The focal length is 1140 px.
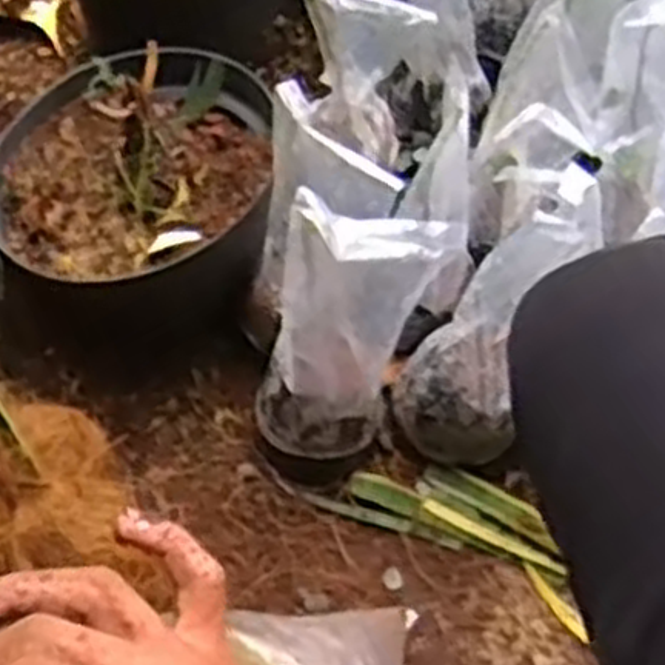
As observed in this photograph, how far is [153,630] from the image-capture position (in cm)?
36.7

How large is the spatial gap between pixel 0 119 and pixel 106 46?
20.0cm

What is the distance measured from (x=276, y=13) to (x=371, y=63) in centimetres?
26.6

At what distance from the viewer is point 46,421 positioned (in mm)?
823

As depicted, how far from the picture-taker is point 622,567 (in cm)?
48.4

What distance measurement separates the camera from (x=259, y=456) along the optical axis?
87.9cm

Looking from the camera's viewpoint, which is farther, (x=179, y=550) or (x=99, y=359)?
(x=99, y=359)

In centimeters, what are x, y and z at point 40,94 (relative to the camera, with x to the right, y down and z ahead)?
(-24.7, -20.1, 94.8)

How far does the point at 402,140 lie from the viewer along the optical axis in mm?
1007

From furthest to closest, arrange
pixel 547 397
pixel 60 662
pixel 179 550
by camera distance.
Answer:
pixel 547 397, pixel 179 550, pixel 60 662

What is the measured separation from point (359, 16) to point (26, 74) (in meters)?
0.30

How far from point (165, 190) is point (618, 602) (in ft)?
1.72

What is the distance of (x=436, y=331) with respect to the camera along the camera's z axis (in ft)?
2.83

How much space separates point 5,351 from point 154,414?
146 millimetres

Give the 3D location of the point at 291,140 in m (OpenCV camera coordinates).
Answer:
(-0.029, -0.135, 0.796)

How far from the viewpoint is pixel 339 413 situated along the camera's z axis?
804 mm

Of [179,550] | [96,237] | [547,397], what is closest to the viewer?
[179,550]

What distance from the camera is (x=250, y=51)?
3.873 ft

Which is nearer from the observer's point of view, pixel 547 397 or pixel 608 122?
pixel 547 397

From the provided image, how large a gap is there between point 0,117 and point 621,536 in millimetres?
669

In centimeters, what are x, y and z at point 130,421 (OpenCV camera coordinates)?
(-16.4, 7.2, 92.0)

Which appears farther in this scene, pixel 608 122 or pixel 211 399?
pixel 211 399

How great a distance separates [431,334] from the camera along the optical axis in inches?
34.38
